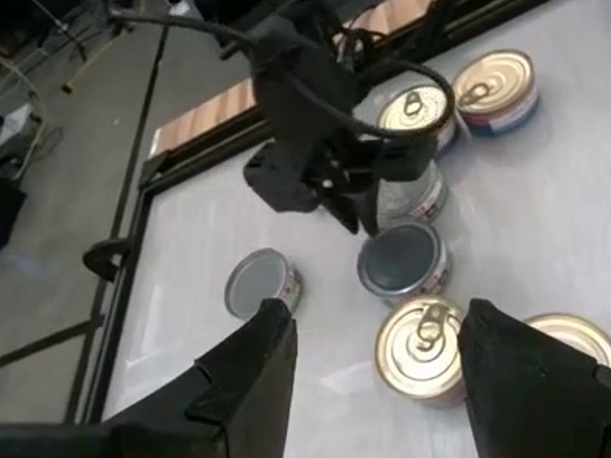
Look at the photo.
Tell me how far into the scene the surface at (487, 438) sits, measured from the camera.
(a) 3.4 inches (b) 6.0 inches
a
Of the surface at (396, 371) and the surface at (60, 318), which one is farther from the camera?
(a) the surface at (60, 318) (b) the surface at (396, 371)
a
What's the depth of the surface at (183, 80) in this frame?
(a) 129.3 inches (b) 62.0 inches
a
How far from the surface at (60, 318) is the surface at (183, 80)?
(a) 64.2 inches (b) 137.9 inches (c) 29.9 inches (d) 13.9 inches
a
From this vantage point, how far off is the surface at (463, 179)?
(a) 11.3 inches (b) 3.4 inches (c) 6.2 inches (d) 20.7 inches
d
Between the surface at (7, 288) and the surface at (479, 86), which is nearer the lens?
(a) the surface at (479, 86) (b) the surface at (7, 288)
a
